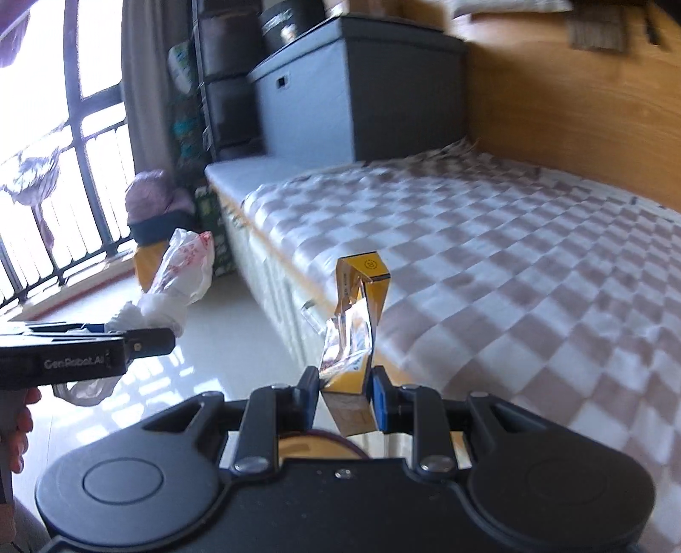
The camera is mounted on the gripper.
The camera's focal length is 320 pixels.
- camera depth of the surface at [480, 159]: 28 in
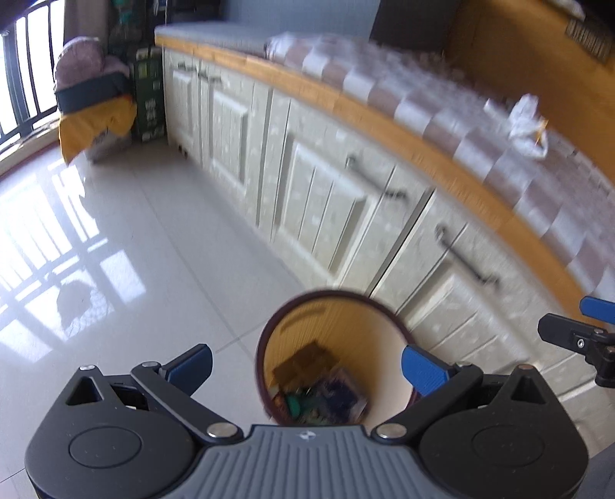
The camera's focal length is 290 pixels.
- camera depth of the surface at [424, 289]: 16 in
